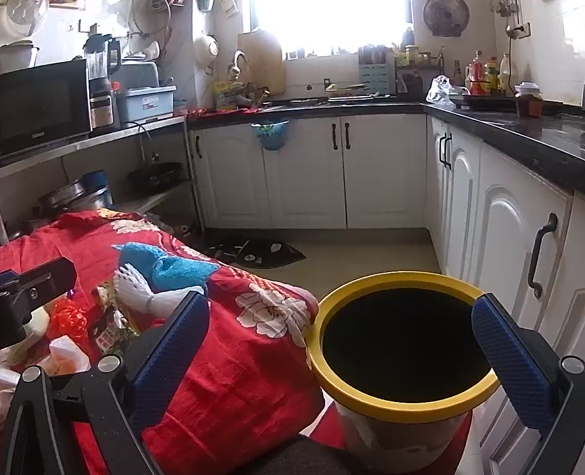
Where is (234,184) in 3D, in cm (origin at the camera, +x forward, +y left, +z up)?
(174.1, 32.2, 28.7)

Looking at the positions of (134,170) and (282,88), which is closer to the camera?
(134,170)

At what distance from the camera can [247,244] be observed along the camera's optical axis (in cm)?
182.6

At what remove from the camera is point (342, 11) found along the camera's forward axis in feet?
5.65

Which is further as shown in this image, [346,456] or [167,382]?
[346,456]

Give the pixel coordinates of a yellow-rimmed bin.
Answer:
(403, 401)

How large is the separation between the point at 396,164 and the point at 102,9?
6.120 feet

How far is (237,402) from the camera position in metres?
0.27

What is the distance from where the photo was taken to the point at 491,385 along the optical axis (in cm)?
26.4

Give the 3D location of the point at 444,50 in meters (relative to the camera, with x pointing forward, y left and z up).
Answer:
(1.564, -0.904, 1.143)

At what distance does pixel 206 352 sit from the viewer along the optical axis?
0.31 m

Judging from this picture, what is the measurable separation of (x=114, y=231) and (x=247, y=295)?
0.44 metres

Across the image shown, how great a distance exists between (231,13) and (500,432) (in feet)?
8.26

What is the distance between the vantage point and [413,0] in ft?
4.92

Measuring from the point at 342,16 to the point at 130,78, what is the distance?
1.39m

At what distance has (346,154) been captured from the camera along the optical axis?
1.51 metres

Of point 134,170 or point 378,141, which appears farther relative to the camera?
point 134,170

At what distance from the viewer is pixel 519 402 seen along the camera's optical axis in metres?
0.06

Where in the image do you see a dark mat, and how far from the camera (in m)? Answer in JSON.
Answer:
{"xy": [259, 253], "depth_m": 1.726}
